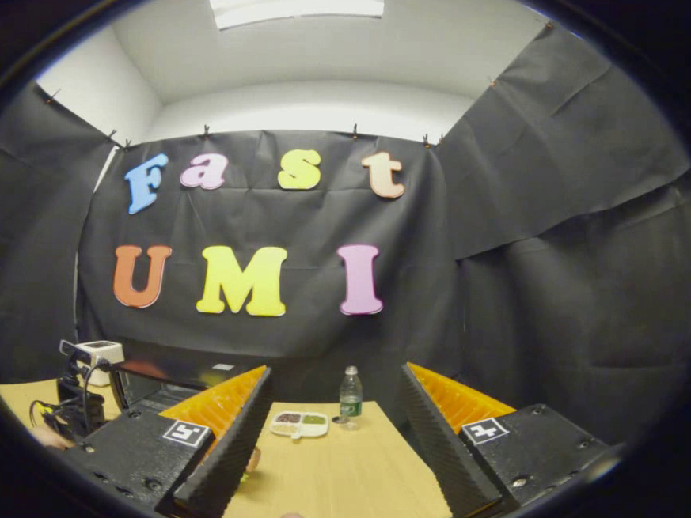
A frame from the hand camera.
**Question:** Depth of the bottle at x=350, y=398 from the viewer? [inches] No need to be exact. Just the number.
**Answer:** 23

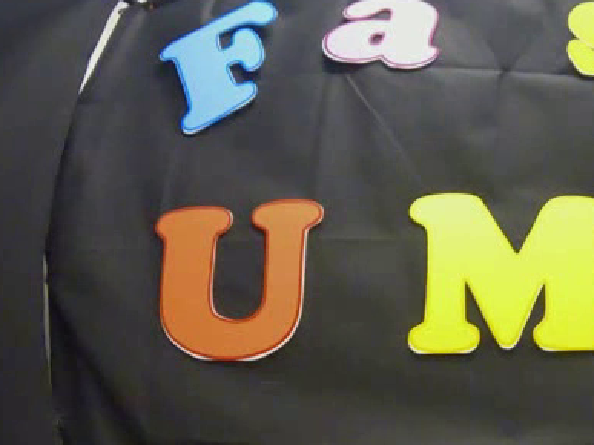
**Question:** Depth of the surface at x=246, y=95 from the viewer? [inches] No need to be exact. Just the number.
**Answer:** 37

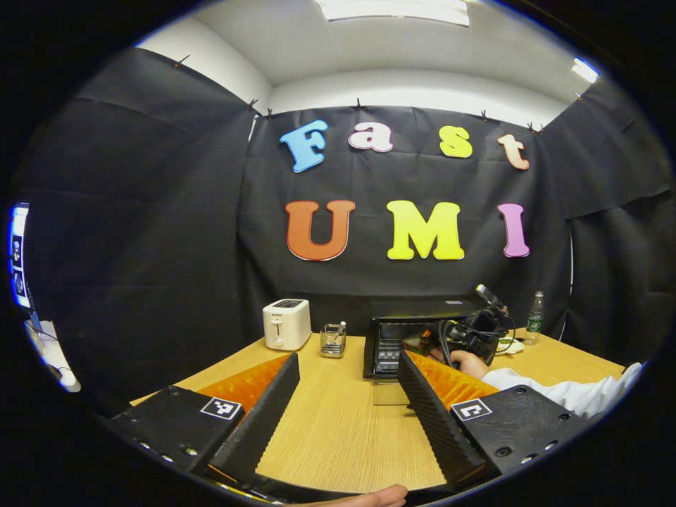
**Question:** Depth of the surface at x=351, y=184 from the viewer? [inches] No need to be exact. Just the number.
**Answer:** 38

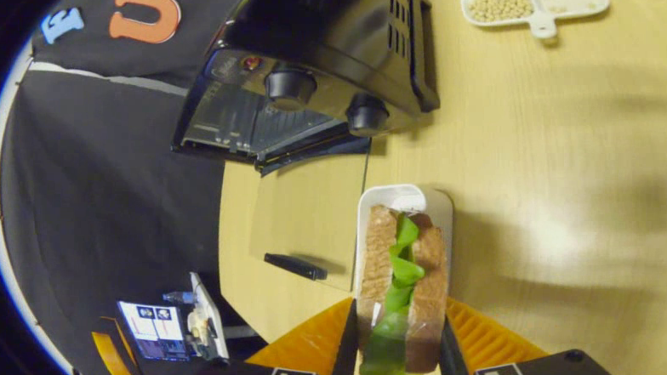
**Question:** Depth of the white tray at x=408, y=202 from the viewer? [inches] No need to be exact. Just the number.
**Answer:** 9

